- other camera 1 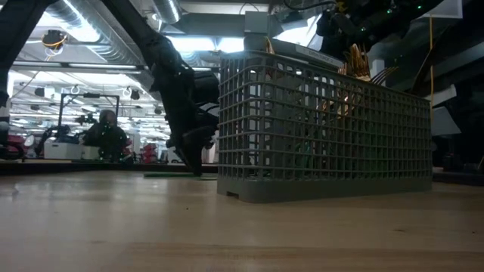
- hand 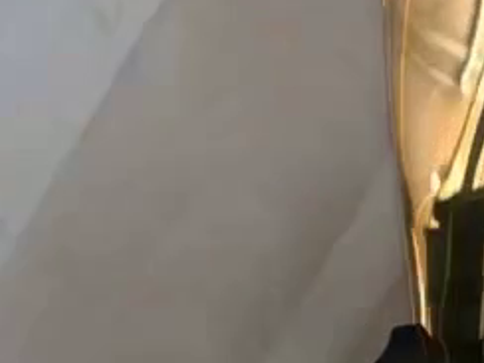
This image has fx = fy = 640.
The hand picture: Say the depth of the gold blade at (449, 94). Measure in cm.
10.3 centimetres
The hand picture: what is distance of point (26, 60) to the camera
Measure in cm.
12.4 centimetres
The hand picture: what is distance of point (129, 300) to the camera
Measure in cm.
11.6 centimetres
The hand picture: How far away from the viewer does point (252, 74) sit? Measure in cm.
11.5 centimetres
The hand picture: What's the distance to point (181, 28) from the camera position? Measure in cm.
11.9 centimetres
